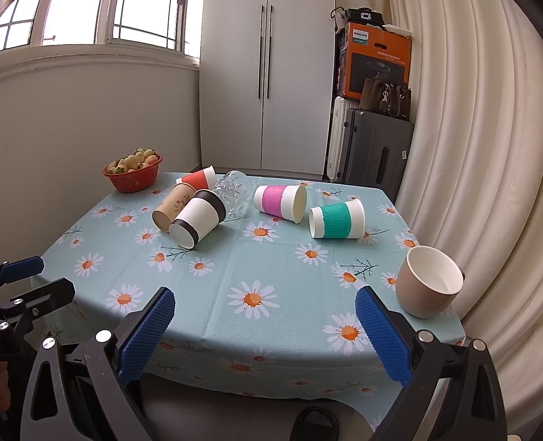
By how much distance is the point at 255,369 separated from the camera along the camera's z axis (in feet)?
0.82

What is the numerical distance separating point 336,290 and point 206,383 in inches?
11.54

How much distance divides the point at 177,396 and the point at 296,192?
625 mm

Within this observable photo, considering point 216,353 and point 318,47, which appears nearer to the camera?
point 216,353

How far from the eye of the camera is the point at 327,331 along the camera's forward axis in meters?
0.24

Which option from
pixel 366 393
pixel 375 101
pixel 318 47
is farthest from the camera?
pixel 318 47

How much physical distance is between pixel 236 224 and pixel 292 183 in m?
0.25

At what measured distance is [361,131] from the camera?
3.598 ft

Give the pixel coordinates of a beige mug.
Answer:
[429, 281]

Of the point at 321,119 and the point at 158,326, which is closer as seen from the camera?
the point at 158,326

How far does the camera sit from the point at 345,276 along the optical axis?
32.8 cm

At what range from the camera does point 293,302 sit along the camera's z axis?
28.3 centimetres

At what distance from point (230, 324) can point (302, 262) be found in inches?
6.04

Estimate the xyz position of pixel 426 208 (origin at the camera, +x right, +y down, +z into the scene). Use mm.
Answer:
(809, -69, 968)

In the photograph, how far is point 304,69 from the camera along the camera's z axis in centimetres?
134.4

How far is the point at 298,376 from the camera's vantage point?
252mm

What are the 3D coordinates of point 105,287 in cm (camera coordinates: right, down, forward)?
(-25.6, 10.1, 26.7)

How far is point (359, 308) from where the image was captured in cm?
10.7
